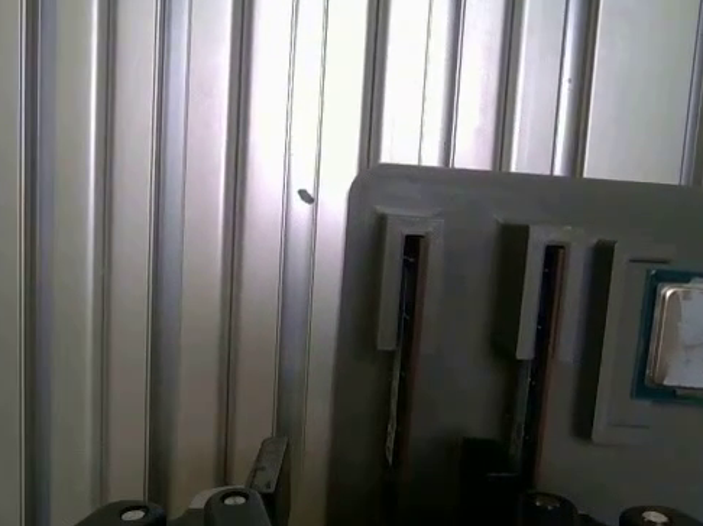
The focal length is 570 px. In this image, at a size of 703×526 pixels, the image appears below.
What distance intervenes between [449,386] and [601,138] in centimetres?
8.5

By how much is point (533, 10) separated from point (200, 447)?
163 millimetres

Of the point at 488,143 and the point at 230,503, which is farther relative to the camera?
the point at 488,143

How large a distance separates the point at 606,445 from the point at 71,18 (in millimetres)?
202

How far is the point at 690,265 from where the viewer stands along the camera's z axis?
0.163 m

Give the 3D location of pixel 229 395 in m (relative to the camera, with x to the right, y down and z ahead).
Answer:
(-0.038, 0.041, 0.173)

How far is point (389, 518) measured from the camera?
0.557ft

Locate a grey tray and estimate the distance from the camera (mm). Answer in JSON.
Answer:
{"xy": [473, 217], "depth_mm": 164}

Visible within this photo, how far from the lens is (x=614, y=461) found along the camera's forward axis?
0.171 m

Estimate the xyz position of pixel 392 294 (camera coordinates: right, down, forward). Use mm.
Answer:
(11, 9, 158)

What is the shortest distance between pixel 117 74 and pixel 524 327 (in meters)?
0.135

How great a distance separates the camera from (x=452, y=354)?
16.7 cm

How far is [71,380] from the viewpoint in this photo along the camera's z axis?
0.560ft

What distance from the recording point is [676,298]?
15.7cm

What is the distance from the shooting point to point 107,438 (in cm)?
17.2

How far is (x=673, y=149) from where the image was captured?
0.561 feet

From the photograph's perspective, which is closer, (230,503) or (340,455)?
(230,503)

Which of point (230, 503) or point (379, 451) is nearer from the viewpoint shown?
point (230, 503)
